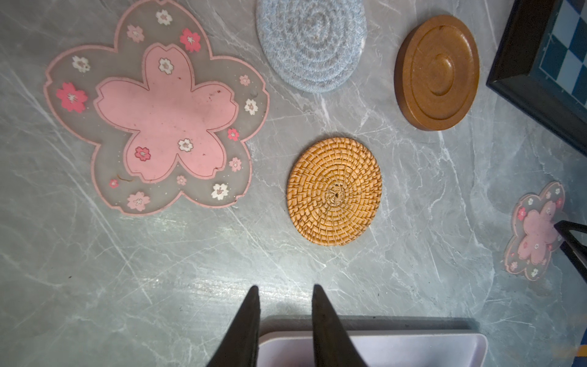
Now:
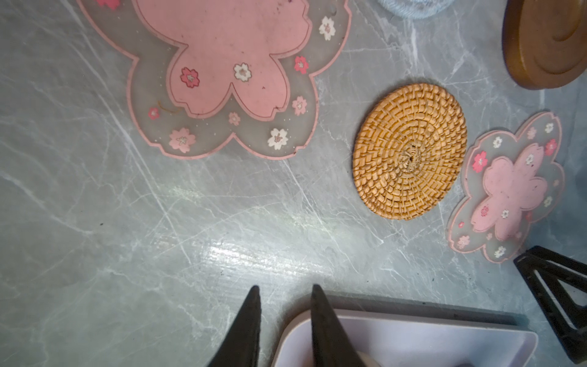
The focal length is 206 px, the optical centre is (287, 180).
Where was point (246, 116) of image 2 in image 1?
[191, 177]
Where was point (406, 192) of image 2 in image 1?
[337, 222]
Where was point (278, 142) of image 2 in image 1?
[220, 194]
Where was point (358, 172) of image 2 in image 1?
[292, 210]
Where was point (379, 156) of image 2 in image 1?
[308, 196]
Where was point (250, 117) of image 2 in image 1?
[195, 177]
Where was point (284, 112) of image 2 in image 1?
[222, 170]
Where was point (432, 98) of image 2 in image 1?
[345, 147]
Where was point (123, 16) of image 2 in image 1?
[88, 116]
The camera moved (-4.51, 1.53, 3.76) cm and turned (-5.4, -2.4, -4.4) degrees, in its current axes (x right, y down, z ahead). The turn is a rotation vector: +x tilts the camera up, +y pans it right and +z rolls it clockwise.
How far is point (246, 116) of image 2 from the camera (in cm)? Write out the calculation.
In image 1: (191, 177)
Lens distortion: small
Corrected for the turn = (191, 177) rotated by (5.4, 2.4, 4.4) degrees = (202, 151)
Shift in x = 202 - 246 = -44 px
Pixels from centre = 202 - 287 = -85 px
Depth = (focal length · move right - pixels from centre · move ahead) / shift = (206 · (-4.51) - (-85) · 3.76) / (-44) = (-929.06 - (-319.6)) / (-44) = -609.46 / (-44) = 13.9 cm
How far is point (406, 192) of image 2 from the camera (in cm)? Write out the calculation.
In image 1: (337, 222)
Lens distortion: small
Corrected for the turn = (337, 222) rotated by (5.4, 2.4, 4.4) degrees = (343, 206)
Shift in x = 343 - 406 = -63 px
Pixels from centre = 343 - 287 = 56 px
Depth = (focal length · move right - pixels from centre · move ahead) / shift = (206 · (-4.51) - 56 · 3.76) / (-63) = (-929.06 - 210.56) / (-63) = -1139.62 / (-63) = 18.1 cm
